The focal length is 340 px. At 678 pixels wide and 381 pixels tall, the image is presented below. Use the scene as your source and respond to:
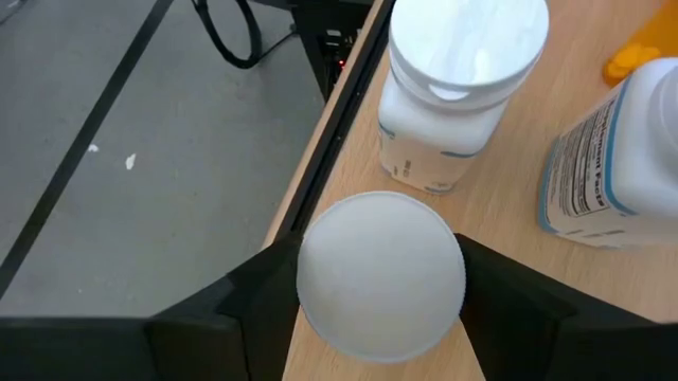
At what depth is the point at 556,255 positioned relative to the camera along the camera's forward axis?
0.476ft

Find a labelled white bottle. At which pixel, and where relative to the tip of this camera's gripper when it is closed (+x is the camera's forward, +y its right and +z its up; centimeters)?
(609, 159), offset (-0.7, 7.1, 3.0)

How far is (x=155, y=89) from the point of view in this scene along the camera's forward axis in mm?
1286

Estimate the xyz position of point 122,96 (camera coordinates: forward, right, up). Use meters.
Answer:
(1.301, -0.840, 0.372)

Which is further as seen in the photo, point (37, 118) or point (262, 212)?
point (37, 118)

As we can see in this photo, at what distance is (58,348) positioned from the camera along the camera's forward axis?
0.04m

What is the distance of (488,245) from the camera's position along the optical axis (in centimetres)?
15.0

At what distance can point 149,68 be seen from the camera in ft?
4.31

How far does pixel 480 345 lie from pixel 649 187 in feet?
0.20

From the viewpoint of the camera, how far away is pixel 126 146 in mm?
1247

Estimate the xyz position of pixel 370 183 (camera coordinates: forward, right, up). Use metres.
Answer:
(0.162, 0.013, 0.005)

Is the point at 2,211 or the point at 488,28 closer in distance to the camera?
the point at 488,28

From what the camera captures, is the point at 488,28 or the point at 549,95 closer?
the point at 488,28

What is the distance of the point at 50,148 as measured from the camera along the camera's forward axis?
1.29 meters

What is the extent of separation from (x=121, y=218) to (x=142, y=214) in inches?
3.20

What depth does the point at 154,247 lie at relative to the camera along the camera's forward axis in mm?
1147

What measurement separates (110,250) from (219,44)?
2.568ft

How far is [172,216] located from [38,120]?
0.73 meters
